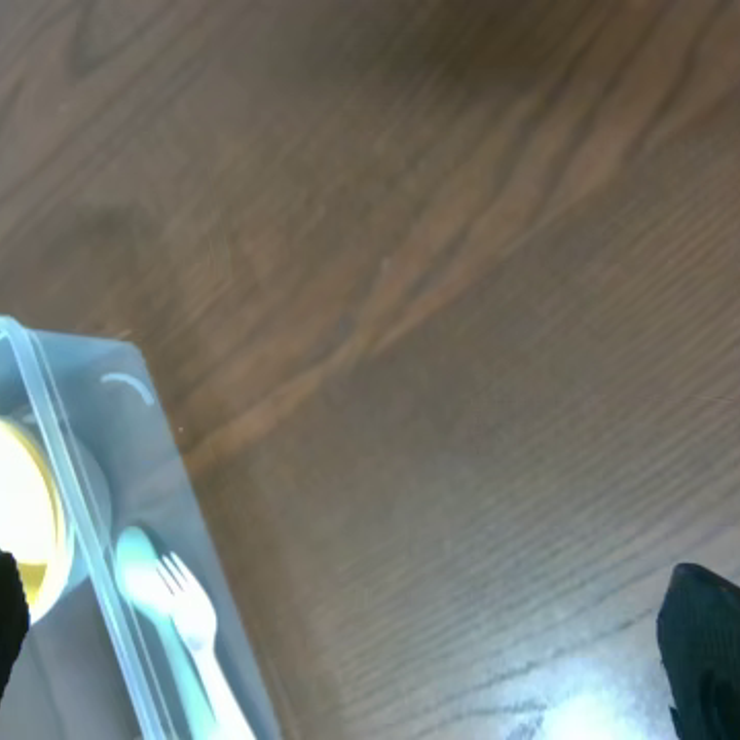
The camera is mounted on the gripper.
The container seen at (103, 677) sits 37.3 centimeters from the gripper's fingertips.
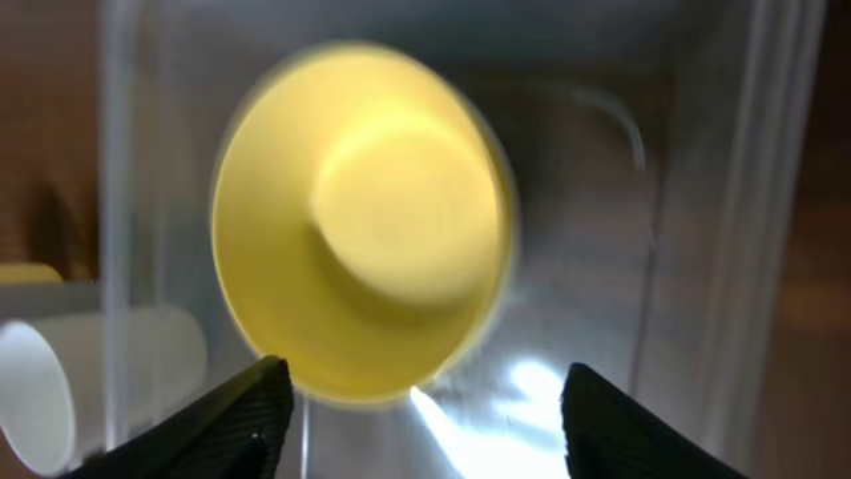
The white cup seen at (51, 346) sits 21.0 centimeters from the gripper's fingertips.
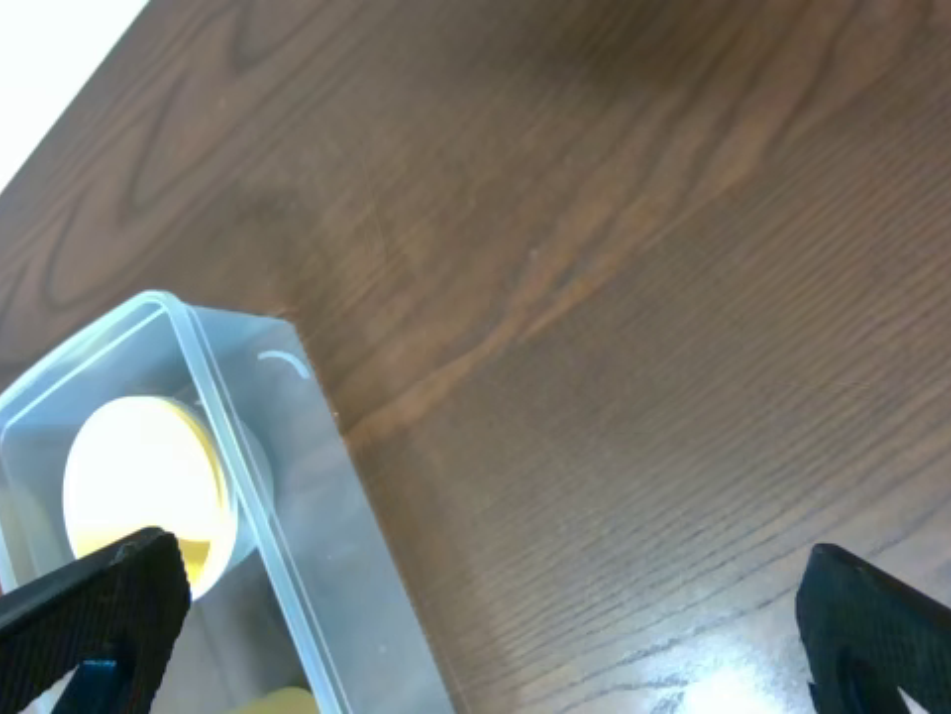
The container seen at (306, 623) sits 21.1 centimeters from the gripper's fingertips.
